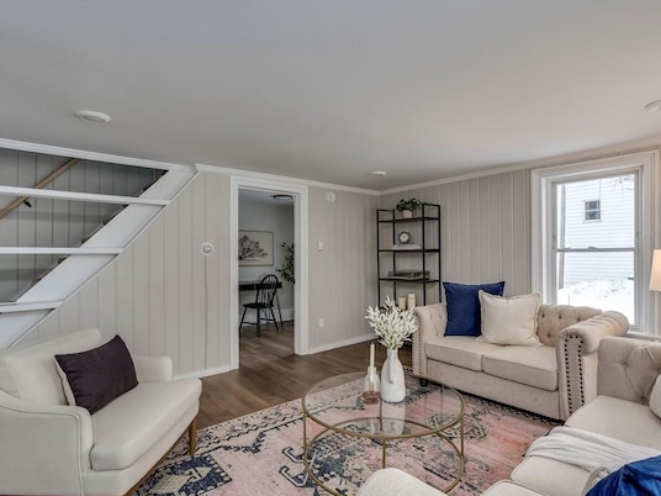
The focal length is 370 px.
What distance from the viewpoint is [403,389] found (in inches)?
90.5

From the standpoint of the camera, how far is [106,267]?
11.1 feet

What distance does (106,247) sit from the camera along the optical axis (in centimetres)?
340

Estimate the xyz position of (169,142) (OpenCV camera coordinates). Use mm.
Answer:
(-1312, -865, 3117)

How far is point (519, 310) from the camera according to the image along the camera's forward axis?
320cm

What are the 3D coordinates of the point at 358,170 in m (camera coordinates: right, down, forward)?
(0.32, -0.86, 4.17)

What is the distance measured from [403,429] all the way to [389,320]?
0.59 meters

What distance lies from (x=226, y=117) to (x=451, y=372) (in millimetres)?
2749

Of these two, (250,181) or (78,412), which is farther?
(250,181)

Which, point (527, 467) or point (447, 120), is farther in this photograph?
point (447, 120)

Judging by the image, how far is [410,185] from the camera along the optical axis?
197 inches

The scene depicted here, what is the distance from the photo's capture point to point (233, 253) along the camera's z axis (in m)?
4.12

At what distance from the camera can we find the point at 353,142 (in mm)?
3113

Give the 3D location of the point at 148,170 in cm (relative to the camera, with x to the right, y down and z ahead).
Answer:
(-205, -88, 432)

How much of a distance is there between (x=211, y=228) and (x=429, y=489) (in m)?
3.44

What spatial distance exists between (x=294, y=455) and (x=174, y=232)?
2405 mm

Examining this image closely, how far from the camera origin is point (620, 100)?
221 centimetres

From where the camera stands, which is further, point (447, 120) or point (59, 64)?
point (447, 120)

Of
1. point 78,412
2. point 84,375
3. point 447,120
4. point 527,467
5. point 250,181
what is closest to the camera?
point 527,467

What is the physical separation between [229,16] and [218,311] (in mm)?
3109

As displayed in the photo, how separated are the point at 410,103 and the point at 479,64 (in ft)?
1.77

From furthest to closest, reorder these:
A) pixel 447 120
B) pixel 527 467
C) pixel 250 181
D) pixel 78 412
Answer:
pixel 250 181, pixel 447 120, pixel 78 412, pixel 527 467

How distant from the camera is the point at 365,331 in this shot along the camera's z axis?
5400 millimetres
